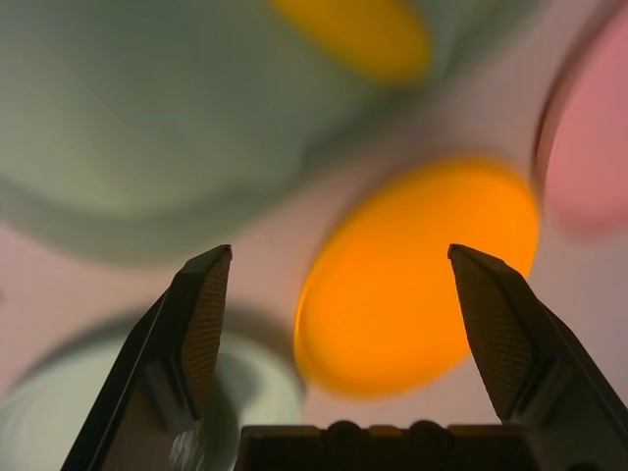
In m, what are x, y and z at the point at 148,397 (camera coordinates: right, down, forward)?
(-0.032, 0.032, 0.076)

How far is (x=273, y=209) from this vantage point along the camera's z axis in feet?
0.68

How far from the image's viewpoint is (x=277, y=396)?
0.27m

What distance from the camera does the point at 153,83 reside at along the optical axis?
161mm

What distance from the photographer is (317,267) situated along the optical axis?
9.31 inches

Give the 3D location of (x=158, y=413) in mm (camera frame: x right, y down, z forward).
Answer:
(-32, 38, 81)

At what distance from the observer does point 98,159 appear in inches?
6.58

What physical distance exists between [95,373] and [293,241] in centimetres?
13.5

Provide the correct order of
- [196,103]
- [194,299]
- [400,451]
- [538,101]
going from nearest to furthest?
[400,451] < [194,299] < [196,103] < [538,101]

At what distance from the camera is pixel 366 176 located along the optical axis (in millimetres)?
216

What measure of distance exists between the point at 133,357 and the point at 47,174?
4.97 inches

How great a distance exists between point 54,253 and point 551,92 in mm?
289

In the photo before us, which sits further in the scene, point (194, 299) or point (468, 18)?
point (468, 18)

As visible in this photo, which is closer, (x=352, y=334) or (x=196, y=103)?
(x=196, y=103)

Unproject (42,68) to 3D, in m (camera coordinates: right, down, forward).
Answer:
(-0.102, -0.064, 0.146)

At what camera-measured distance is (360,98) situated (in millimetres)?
194

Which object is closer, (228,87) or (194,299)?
(194,299)

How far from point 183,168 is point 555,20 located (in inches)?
8.43

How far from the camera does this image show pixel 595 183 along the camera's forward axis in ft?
0.94

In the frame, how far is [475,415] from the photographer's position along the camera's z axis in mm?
392

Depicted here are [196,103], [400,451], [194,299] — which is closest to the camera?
[400,451]

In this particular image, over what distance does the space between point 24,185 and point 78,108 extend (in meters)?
0.04

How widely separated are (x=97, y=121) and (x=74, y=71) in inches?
0.79
